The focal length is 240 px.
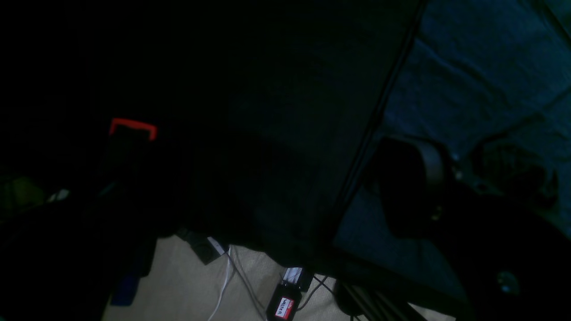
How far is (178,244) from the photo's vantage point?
3.030 ft

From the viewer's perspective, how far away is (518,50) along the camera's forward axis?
259mm

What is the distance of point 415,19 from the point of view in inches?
9.00

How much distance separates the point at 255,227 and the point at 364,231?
0.100 meters

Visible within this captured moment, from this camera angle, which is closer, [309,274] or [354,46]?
[354,46]

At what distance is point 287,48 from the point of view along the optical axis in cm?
20.3

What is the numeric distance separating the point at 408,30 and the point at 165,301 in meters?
1.119

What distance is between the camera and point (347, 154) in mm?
217

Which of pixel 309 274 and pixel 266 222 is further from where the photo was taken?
pixel 309 274

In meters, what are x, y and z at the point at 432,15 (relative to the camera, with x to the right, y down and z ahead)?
(0.139, -0.143, 0.233)

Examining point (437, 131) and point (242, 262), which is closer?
point (437, 131)

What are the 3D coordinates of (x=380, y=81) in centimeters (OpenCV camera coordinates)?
(8.4, -7.5, 22.2)

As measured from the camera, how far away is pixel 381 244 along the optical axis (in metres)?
0.227

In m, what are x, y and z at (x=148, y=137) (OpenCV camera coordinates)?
(-0.102, -0.019, 0.176)

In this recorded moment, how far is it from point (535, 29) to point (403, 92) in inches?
7.43

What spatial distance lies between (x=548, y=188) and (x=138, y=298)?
116.9cm

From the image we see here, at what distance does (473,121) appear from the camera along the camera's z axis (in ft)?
0.811

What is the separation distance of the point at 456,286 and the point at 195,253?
2.961 feet

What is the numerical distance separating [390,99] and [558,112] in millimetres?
219

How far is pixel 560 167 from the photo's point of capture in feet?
0.890

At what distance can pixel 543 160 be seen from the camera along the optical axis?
10.36 inches
